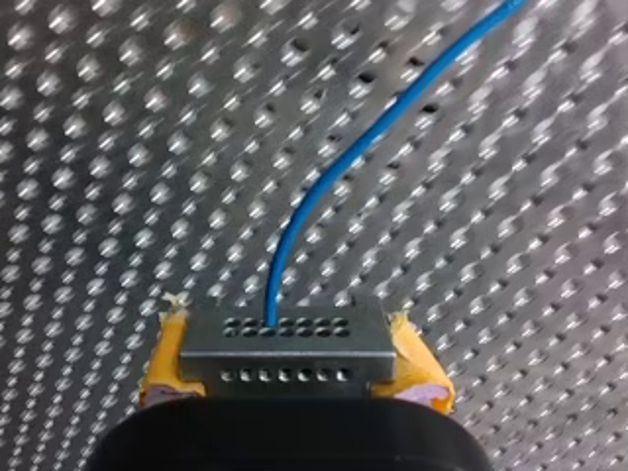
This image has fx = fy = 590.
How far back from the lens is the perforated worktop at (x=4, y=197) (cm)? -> 27.0 cm.
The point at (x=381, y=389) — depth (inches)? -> 4.4 in.
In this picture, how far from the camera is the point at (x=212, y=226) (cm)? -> 27.1 cm.
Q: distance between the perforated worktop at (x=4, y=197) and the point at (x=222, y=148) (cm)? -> 11.0 cm.
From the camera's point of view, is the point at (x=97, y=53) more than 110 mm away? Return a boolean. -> True
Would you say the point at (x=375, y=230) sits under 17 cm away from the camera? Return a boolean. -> False
